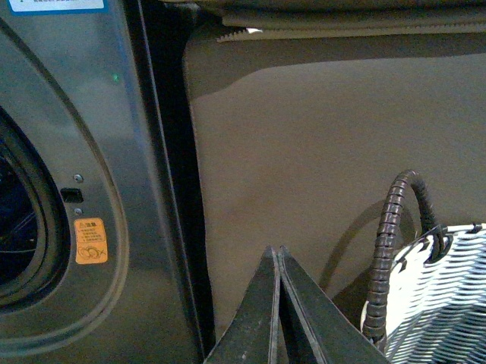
up/down move to align with the dark handle at (x=375, y=320) (tool frame) (centimetres; count up as positive) = -8.4
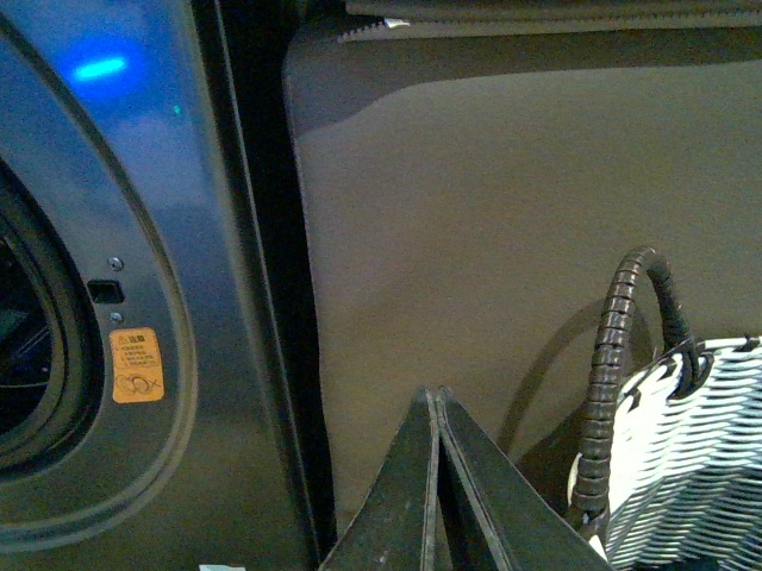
up/down move to align with the dark handle at (x=588, y=510) (tool frame) (centimetres; positive means up) = -8.6
